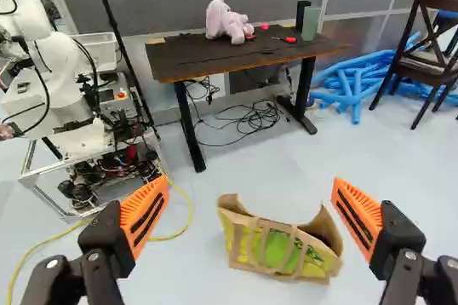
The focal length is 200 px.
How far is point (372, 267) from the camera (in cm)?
12.0
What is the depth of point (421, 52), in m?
1.54
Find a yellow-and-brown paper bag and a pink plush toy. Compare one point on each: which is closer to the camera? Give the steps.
Yellow-and-brown paper bag: at (261, 250), depth ≈ 78.9 cm
Pink plush toy: at (225, 22), depth ≈ 104.2 cm
Compare the depths: 78.9 < 104.2
Closer to the camera: yellow-and-brown paper bag
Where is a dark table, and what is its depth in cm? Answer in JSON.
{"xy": [179, 60], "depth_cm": 92.2}
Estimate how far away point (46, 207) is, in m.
1.10
